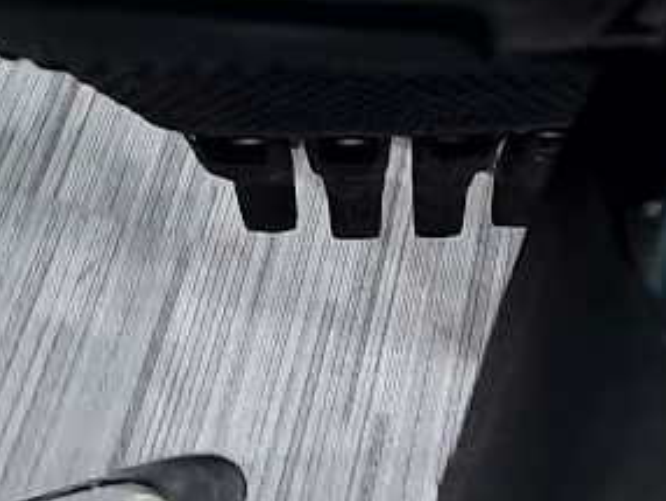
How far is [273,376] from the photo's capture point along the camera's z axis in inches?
24.50

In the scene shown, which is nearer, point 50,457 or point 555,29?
point 555,29

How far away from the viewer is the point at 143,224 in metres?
0.673

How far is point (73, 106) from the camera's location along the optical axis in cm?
71.8

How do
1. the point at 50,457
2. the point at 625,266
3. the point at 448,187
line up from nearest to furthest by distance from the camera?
the point at 625,266, the point at 448,187, the point at 50,457

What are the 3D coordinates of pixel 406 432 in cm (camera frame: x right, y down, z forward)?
(6.6, 16.2, 61.0)

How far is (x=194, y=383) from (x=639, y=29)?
0.594 metres

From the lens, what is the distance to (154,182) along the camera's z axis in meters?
0.691

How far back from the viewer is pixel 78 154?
69.7cm

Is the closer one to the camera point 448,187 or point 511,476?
point 511,476

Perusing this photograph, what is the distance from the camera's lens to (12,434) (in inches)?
23.15

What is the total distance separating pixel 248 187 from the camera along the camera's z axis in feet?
0.482

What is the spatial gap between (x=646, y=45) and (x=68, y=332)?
0.631 metres

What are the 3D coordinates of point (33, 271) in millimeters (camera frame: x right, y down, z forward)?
(-258, 21, 647)

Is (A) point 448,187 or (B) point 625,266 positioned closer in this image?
(B) point 625,266

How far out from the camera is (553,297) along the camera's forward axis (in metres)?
0.051

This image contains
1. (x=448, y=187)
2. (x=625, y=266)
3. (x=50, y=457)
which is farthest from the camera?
(x=50, y=457)

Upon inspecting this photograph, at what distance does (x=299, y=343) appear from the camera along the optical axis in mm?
636

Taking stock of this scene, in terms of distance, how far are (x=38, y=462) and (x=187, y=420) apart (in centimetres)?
11.9

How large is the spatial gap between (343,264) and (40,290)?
10.46 inches

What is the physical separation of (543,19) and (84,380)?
61.4 cm

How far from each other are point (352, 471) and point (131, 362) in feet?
0.697

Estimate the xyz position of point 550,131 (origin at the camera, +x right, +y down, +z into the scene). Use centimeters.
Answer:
(2.8, -1.5, 9.0)
